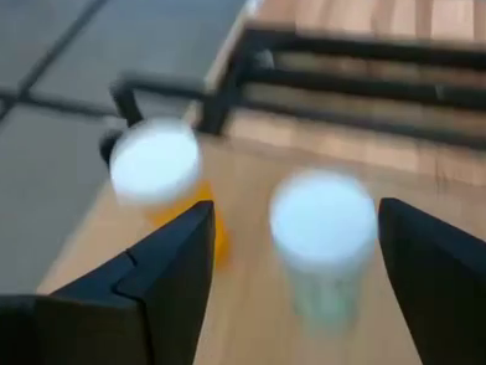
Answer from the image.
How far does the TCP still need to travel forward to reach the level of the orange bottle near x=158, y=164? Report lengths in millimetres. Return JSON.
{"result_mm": 6}
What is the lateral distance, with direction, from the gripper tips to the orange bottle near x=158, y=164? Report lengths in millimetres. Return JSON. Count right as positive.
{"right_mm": -38}
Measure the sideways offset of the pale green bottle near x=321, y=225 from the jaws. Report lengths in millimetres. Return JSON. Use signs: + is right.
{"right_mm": 5}
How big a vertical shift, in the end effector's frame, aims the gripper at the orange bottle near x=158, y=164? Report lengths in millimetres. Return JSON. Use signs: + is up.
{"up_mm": 13}
